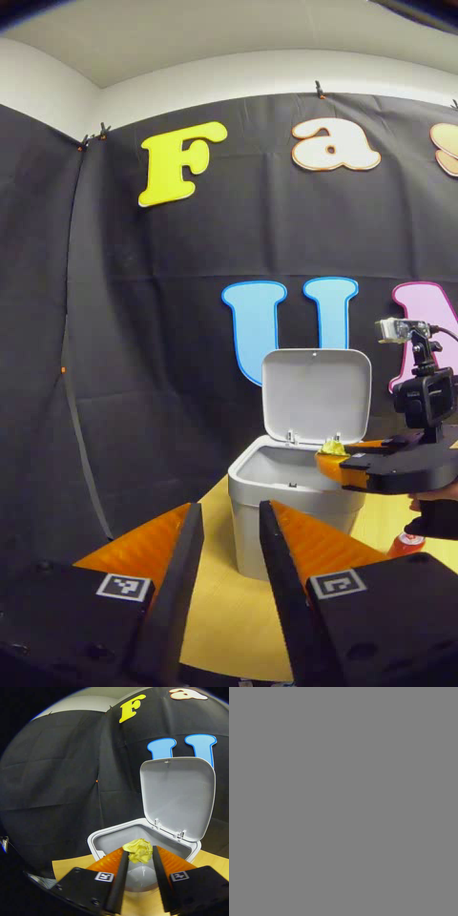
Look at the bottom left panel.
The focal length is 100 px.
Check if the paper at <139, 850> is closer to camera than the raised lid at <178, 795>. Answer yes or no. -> Yes
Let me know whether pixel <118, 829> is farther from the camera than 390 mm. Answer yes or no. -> No
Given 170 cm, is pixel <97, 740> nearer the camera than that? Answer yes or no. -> Yes
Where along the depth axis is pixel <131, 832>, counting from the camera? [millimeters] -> 275 mm
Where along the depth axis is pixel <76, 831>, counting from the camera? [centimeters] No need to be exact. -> 94 cm
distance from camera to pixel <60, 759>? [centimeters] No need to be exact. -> 75 cm
